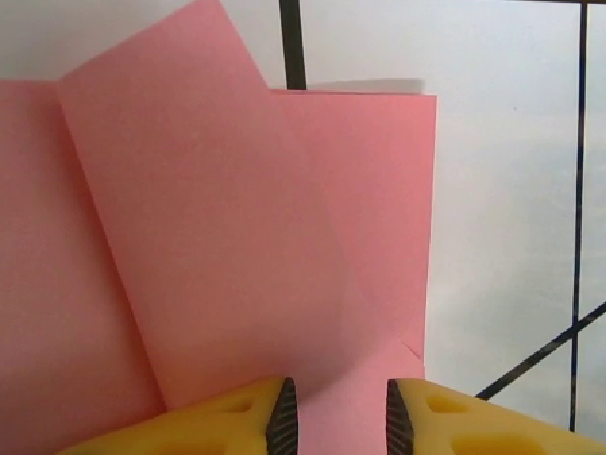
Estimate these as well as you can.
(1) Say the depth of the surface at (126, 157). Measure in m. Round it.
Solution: approximately 0.07 m
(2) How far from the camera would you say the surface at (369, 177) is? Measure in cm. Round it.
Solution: approximately 10 cm
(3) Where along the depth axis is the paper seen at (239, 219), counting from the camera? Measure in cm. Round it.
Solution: approximately 8 cm
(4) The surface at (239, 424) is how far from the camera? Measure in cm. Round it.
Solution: approximately 7 cm
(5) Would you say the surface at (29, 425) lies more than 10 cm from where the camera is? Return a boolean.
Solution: false
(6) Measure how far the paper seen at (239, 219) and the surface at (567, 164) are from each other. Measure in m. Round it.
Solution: approximately 0.11 m
